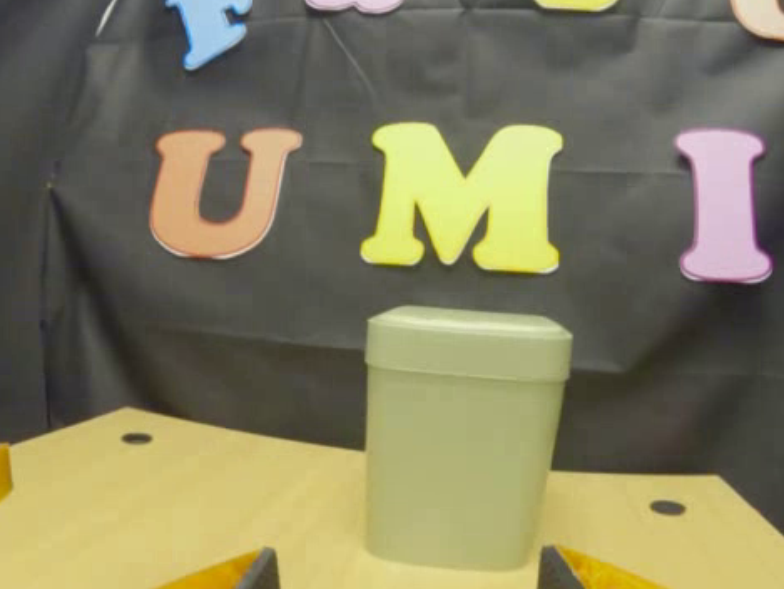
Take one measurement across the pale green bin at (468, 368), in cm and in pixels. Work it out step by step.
Physical span ≈ 18.8 cm
Opposite edges: (366, 431), (553, 446)
Span in pixels = √((553 - 366)² + (446 - 431)²) = 188 px
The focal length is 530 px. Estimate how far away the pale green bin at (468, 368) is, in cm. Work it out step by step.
Distance = focal length × physical span / span in pixels = 530 × 18.8 / 188 = 53.0 cm
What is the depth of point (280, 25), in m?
0.97
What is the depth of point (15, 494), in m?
0.54
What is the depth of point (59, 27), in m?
0.82
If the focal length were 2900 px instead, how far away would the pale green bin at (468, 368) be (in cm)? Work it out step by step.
Distance = focal length × physical span / span in pixels = 2900 × 18.8 / 188 = 290.0 cm
